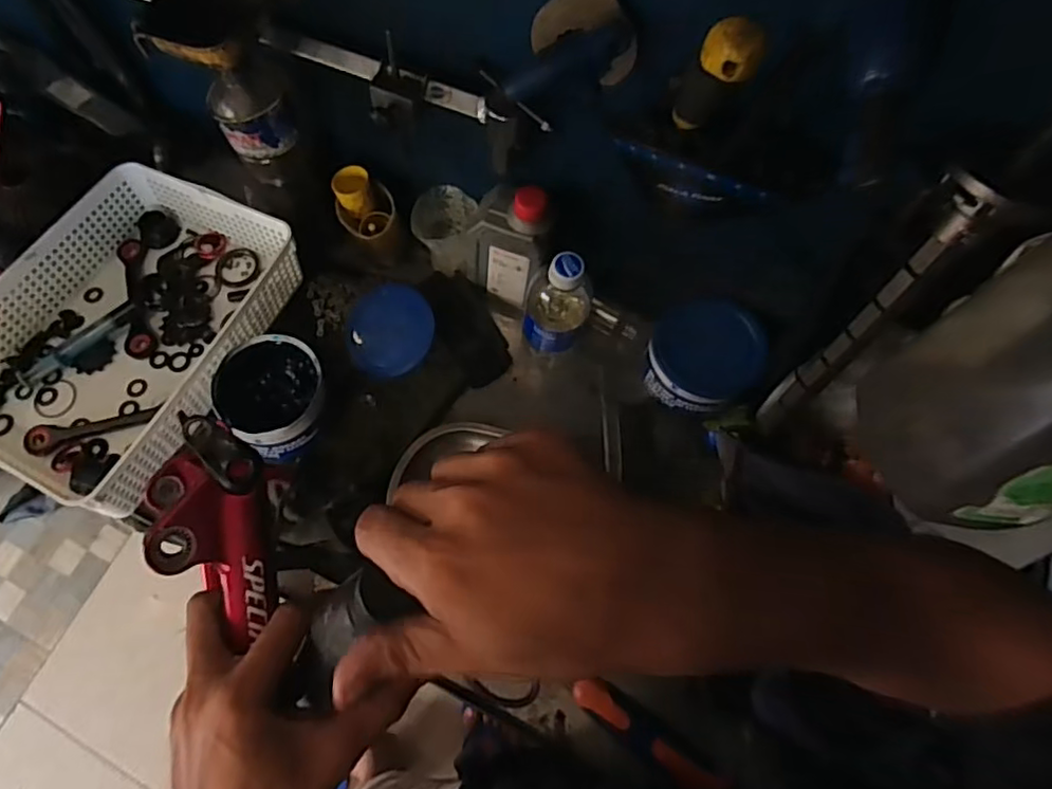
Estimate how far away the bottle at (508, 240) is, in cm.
64.1
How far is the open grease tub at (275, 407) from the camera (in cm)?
61.6
